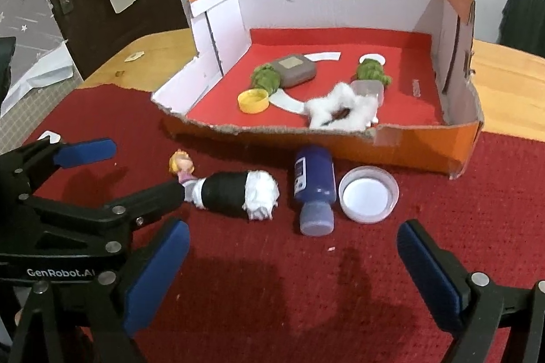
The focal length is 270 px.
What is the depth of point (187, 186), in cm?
18.8
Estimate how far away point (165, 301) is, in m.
0.141
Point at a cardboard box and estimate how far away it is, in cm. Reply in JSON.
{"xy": [239, 17], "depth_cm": 34.7}
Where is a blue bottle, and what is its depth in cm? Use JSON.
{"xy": [314, 170], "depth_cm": 17.3}
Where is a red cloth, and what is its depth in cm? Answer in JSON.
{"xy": [280, 331], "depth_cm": 12.5}
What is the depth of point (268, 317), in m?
0.132
